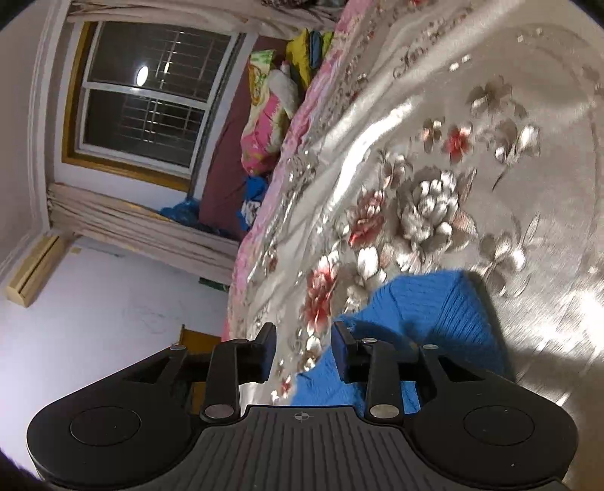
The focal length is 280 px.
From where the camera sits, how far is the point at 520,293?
12.3 centimetres

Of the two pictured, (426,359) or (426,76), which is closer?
(426,359)

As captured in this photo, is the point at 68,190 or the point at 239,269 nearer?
the point at 239,269

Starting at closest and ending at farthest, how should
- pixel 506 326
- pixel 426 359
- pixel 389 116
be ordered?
1. pixel 426 359
2. pixel 506 326
3. pixel 389 116

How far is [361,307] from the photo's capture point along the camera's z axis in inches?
11.09

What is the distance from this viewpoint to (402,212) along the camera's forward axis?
0.253 m

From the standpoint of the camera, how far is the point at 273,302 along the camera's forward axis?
0.567 m

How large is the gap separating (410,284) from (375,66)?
0.384 metres

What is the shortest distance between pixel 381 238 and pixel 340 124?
0.267 metres

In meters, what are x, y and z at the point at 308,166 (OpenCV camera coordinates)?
(0.012, -0.189, 0.540)

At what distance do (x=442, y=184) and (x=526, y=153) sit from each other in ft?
0.275

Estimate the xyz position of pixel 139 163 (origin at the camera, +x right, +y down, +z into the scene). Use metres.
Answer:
(-1.468, -0.883, 2.122)

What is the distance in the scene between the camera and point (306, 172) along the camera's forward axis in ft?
1.822

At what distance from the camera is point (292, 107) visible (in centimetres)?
126.1

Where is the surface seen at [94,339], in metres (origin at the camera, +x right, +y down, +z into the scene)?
(-1.579, 0.594, 1.651)

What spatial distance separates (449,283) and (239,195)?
6.816 ft

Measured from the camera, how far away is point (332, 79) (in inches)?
23.20

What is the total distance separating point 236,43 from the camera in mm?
1496

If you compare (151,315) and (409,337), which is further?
(151,315)

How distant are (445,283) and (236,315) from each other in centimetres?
96.5

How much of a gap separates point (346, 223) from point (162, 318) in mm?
2170

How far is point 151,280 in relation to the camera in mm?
2273

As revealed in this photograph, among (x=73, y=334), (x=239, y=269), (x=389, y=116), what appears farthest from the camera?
(x=73, y=334)
